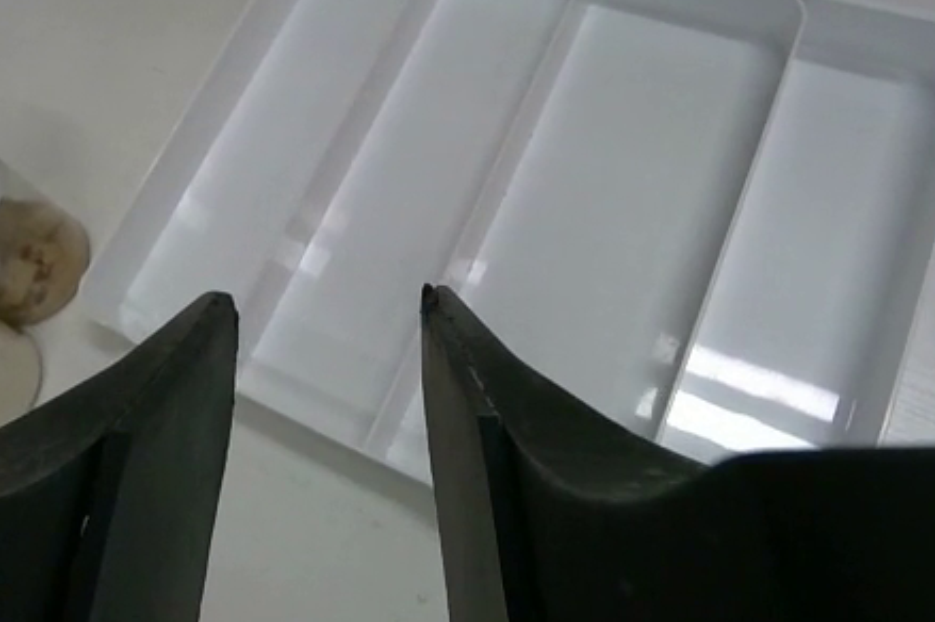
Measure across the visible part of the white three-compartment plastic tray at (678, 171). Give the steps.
Actual size ≈ 34.5 cm
Edges: (169, 143), (918, 297)
Size in the image = sqrt((918 - 169)^2 + (297 - 143)^2) = 765 px
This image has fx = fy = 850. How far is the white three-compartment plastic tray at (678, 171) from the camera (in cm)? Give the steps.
Depth = focal length * actual size / size in the image = 850 * 34.5 / 765 = 38.3 cm
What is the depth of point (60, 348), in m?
0.426
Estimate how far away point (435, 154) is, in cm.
41.9
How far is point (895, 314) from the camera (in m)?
0.334
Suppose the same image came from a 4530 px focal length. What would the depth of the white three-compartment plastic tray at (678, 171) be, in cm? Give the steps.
Depth = focal length * actual size / size in the image = 4530 * 34.5 / 765 = 204.3 cm
